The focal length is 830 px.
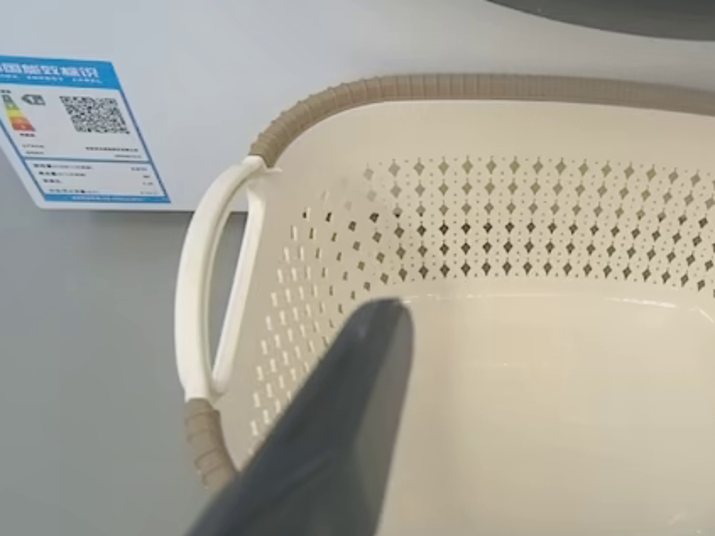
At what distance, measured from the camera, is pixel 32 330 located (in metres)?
0.48

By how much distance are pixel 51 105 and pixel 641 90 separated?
0.904ft

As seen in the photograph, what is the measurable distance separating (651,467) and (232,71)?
0.28 meters

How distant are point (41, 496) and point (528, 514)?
21.7cm

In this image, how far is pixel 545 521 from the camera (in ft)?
1.29

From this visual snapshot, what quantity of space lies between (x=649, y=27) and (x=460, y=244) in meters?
0.18

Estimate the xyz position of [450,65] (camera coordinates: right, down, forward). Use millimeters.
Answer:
(41, -92, 375)

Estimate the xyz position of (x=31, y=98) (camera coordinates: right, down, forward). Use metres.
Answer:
(-0.146, -0.079, 0.426)

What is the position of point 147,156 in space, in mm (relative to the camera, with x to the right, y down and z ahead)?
(-101, -57, 454)

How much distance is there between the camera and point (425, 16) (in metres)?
0.35

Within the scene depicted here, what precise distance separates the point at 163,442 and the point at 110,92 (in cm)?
16.5

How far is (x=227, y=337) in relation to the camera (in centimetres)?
33.5

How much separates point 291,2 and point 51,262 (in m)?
0.22

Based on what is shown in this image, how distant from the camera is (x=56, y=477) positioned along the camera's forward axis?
0.43 meters

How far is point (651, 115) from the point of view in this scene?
37.1 centimetres

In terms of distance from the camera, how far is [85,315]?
480 millimetres

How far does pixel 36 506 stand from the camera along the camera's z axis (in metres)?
0.43

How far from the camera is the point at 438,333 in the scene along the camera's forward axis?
0.46 metres
